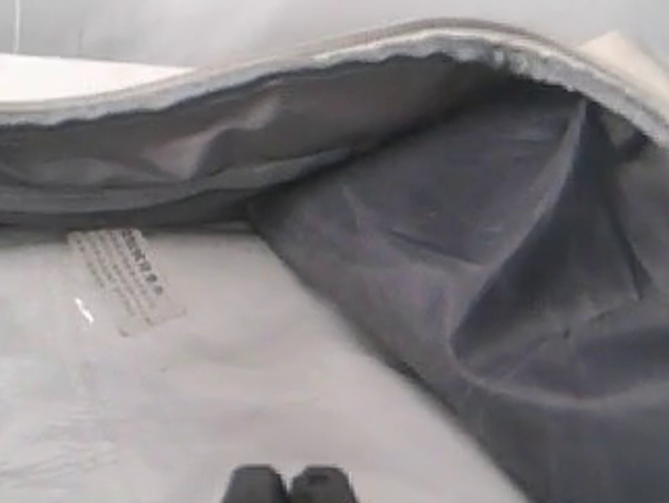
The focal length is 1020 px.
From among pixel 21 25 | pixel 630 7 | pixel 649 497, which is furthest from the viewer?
pixel 630 7

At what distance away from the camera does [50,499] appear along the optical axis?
321 mm

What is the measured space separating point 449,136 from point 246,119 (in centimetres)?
8.6

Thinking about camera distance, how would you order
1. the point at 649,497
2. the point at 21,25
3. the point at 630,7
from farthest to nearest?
the point at 630,7, the point at 21,25, the point at 649,497

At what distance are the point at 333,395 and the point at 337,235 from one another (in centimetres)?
6.4

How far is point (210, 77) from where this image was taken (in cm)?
37.4

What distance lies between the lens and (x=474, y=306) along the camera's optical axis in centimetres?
36.3

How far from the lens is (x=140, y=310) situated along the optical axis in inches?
15.69

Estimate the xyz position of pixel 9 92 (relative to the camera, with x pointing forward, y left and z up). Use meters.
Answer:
(0.662, 0.213, 0.104)

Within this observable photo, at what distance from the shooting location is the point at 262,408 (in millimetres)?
377

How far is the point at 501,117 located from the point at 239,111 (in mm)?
108

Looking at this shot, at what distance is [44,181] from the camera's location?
37.3cm

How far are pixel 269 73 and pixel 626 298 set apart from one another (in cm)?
15.1

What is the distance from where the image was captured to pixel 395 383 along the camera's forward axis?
0.396m

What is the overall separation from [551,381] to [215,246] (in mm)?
157

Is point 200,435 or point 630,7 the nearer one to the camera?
point 200,435

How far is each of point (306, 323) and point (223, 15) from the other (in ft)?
1.539

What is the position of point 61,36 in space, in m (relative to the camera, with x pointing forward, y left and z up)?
(0.794, 0.214, 0.168)

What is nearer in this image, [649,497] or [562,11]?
[649,497]

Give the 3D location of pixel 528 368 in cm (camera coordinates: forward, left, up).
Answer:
(35.3, -6.6, -4.0)

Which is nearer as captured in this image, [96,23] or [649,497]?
[649,497]

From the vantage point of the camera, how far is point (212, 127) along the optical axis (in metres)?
0.379

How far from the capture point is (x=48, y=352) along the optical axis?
0.368 metres
